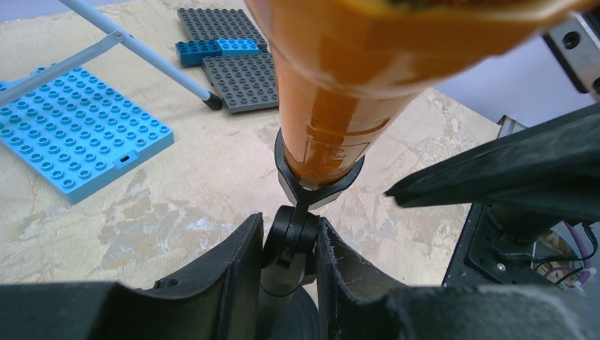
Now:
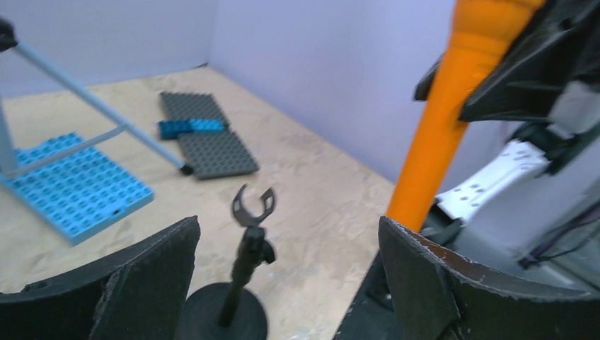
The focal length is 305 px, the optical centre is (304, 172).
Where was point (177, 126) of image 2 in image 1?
[201, 47]
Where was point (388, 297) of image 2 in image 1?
[500, 267]
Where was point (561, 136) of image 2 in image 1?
out of view
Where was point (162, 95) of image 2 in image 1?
[180, 12]
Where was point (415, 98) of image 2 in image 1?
moved
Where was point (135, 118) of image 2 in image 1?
[149, 42]
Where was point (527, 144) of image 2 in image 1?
out of view
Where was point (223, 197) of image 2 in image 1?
[263, 137]
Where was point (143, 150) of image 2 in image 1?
[160, 80]
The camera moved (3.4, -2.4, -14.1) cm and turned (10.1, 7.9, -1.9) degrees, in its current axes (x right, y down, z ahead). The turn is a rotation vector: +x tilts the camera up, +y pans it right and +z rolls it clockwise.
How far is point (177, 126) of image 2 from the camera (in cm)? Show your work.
Match in image 1: (201, 47)
Lens distortion: small
Without the rotation = (201, 47) rotated by (-10.1, -7.9, 1.9) degrees = (162, 97)
Shift in y = 97 - 126 = -29 px
Pixels from centre = 97 - 172 = -75 px
Depth = (focal length · move down - pixels from centre · move ahead) / shift = (305 · (-2.4) - (-75) · (-14.1)) / (-29) = (-732 - 1057.5) / (-29) = -1789.5 / (-29) = 61.7 cm
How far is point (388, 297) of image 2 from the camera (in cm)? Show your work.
Match in image 1: (500, 267)
Lens distortion: small
Without the rotation = (500, 267) rotated by (-10.1, -7.9, 1.9) degrees = (453, 326)
Shift in x = 453 - 388 = 65 px
Pixels from centre = 453 - 304 = 149 px
Depth = (focal length · move right - pixels from centre · move ahead) / shift = (305 · 3.4 - 149 · (-14.1)) / 65 = (1037 - (-2100.9)) / 65 = 3137.9 / 65 = 48.3 cm
